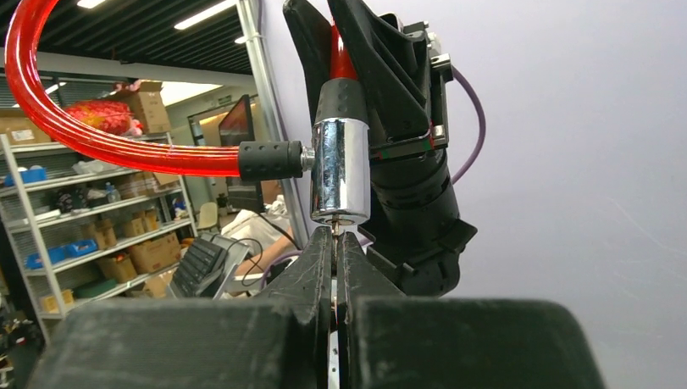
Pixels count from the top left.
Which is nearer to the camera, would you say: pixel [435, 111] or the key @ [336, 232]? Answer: Checking pixel [435, 111] against the key @ [336, 232], the one with less depth is the key @ [336, 232].
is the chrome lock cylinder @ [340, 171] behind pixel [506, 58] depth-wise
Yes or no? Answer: no
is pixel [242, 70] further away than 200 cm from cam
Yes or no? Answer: yes
